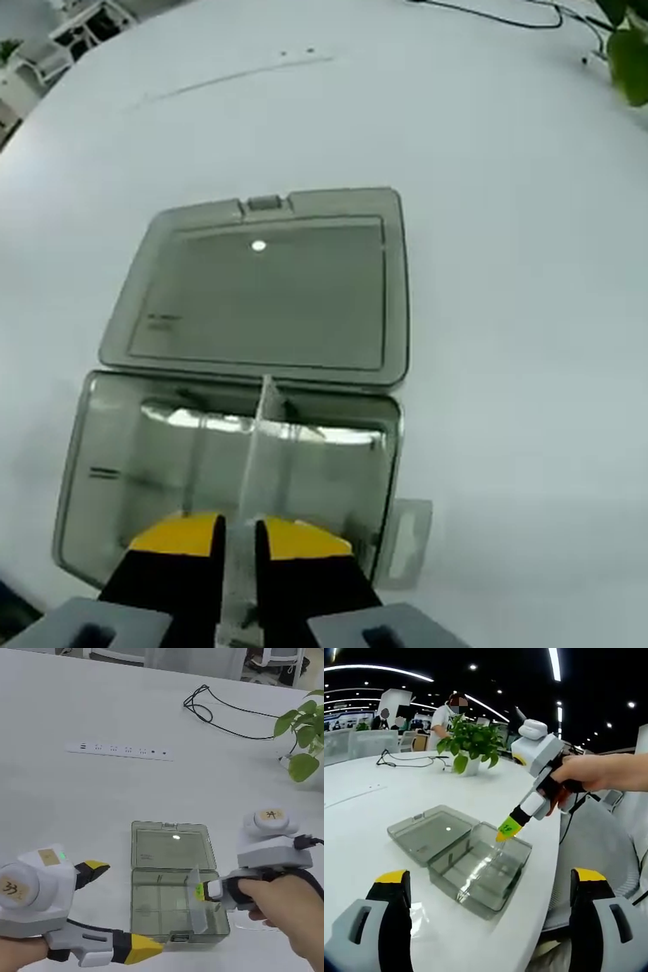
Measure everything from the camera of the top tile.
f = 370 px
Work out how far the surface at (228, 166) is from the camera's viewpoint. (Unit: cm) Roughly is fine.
28 centimetres.

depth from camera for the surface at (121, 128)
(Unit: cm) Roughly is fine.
36 centimetres.

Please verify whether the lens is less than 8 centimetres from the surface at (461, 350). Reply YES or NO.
NO.

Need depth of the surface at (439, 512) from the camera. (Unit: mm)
153 millimetres.

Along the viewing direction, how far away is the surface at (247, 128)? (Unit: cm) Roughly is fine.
30 centimetres.

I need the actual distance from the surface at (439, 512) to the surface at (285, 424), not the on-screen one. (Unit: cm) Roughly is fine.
9 centimetres.

